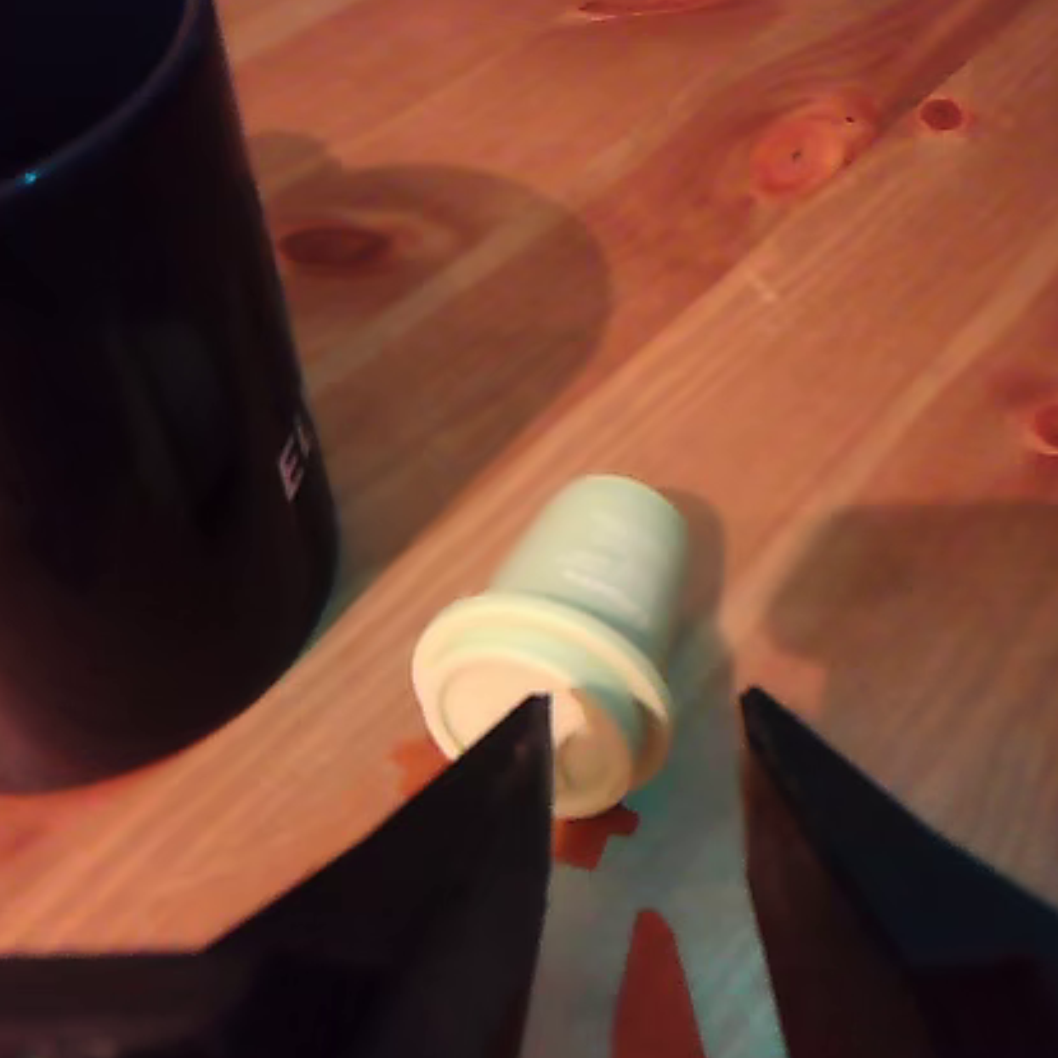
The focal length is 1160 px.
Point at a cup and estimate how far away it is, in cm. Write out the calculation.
Position in the image: (572, 618)
Edges: (500, 571), (669, 737)
Apparent size = √((669 - 500)² + (737 - 571)²) = 237 px
True size ≈ 3.0 cm
Depth = focal length · true size / apparent size = 1160 · 3.0 / 237 = 14.7 cm
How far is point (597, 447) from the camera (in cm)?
21.1
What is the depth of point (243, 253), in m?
0.14
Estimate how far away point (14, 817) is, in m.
0.16
